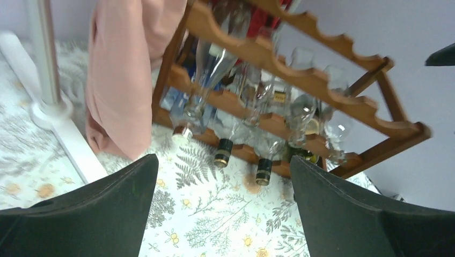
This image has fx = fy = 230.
(1) To get my fingers lined up with the pink cloth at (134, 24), which way and how far do I move sideways?
[A] 7.3cm left
[B] 7.3cm right
Solution: [A] 7.3cm left
(2) How far are you from the wine rack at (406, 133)? Measure from the fingertips.
[A] 67.6cm
[B] 37.7cm
Solution: [B] 37.7cm
(3) What's the depth to the pink cloth?
[A] 18.2cm
[B] 36.3cm
Solution: [A] 18.2cm
